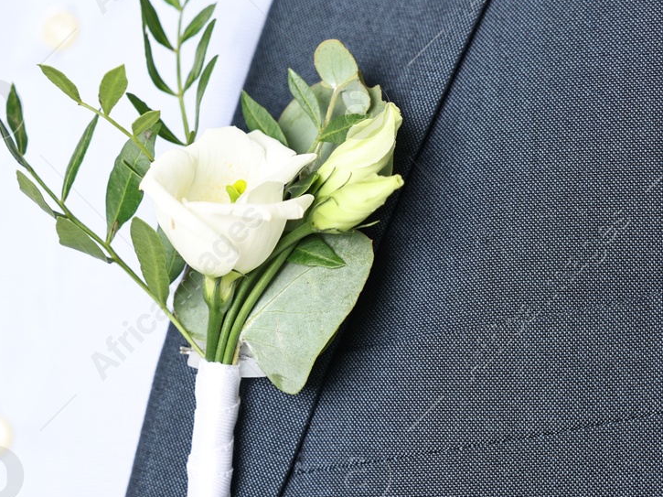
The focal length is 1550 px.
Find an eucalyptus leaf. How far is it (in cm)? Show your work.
Location: (304, 312)
Opposite edges: (260, 369), (367, 237)
Span in pixels = sqrt((367 - 260)**2 + (369 - 237)**2) = 170 px
True span ~ 3.6 cm
Depth = focal length * true span / span in pixels = 1550 * 3.6 / 170 = 32.8 cm
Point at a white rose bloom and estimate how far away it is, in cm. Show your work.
Location: (226, 198)
Opposite edges: (160, 225), (314, 156)
Span in pixels = sqrt((314 - 160)**2 + (225 - 156)**2) = 169 px
True span ~ 3.4 cm
Depth = focal length * true span / span in pixels = 1550 * 3.4 / 169 = 31.2 cm
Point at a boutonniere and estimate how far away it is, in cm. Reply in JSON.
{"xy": [226, 222], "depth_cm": 30.8}
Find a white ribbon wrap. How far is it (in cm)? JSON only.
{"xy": [211, 473], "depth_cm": 34.4}
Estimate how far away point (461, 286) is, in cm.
34.1
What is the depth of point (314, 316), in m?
0.33
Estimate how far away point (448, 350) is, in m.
0.34
